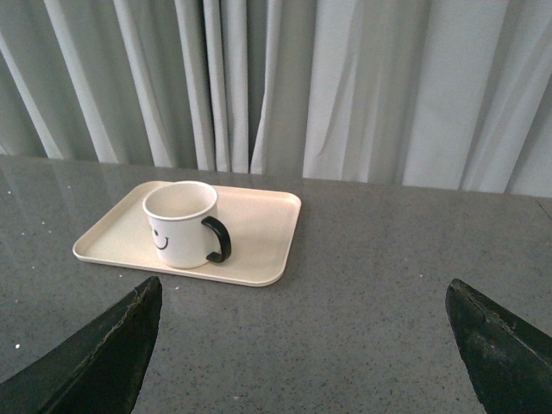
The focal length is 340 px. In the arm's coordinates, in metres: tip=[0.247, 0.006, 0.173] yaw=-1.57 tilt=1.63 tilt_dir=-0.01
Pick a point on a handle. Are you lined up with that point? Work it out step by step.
Handle: pixel (217, 228)
Spot straight below the gripper: below the picture
Gap right in the picture ~ -0.082 m
Gap up in the picture ~ 0.287 m
Picture right, in the arm's axes = (cos(yaw), sin(yaw)) = (cos(-1.57), sin(-1.57)) = (0.001, -1.000)
Picture up, in the arm's axes = (-sin(yaw), cos(yaw)) = (1.000, 0.001)
Move = gap right * picture right + gap up * picture up = -0.082 * (0.001, -1.000) + 0.287 * (1.000, 0.001) = (0.287, 0.082) m
Target = tip + move = (0.247, 0.006) + (0.287, 0.082) = (0.534, 0.088) m
Distance to move = sqrt(0.287**2 + 0.082**2) = 0.298 m
Lined up (within 0.02 m)? 0.298 >= 0.02, so no
